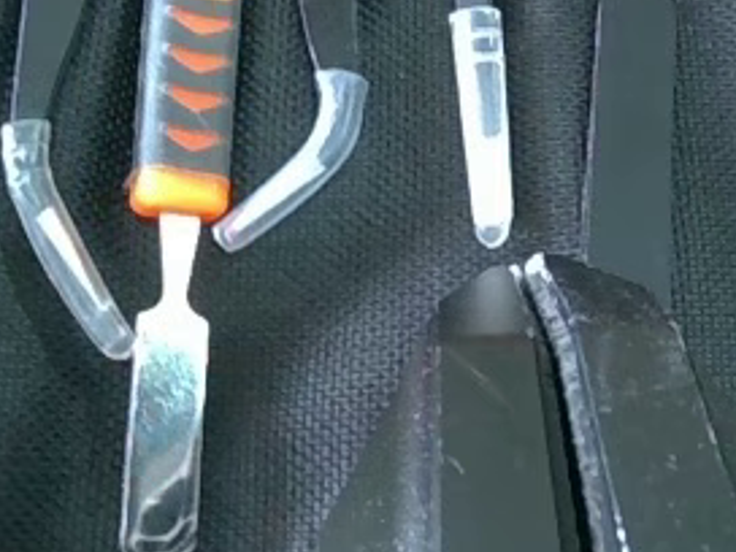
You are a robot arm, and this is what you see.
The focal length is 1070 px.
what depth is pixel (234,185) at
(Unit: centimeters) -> 11.0 cm
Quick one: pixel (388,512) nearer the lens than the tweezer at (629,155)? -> yes
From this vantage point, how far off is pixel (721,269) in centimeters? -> 10.7 cm
